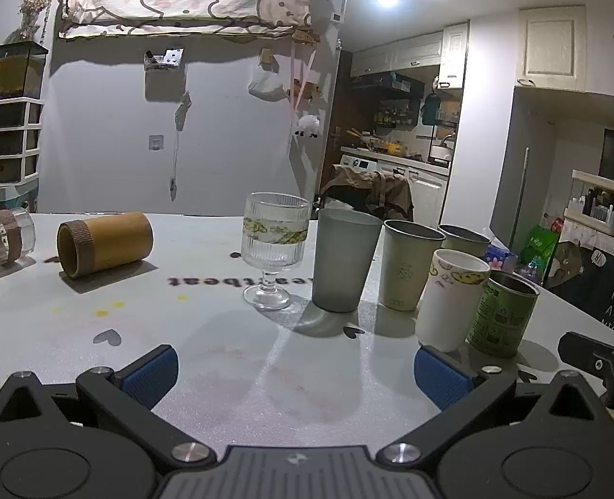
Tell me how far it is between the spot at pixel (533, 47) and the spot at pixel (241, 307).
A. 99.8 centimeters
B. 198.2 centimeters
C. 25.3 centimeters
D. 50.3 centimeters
B. 198.2 centimeters
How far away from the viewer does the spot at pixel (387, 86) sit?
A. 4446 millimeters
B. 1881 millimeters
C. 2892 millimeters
C. 2892 millimeters
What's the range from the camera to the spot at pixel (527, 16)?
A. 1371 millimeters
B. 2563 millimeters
A. 1371 millimeters
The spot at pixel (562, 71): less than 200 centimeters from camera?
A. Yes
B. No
A. Yes
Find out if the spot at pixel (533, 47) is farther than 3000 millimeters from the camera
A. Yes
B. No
B. No
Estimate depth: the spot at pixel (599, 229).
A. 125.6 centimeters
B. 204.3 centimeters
A. 125.6 centimeters
